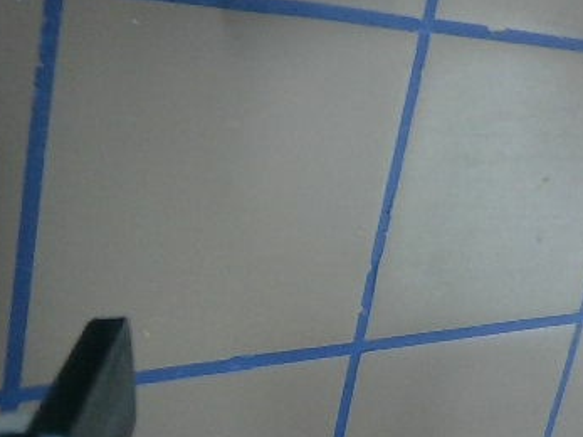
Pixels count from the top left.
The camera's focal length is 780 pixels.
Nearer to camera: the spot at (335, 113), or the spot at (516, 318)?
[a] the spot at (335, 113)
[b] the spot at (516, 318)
[a]
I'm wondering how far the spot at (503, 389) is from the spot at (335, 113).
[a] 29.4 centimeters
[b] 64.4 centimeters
[a]
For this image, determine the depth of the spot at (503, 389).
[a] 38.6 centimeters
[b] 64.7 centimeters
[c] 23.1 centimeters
[b]
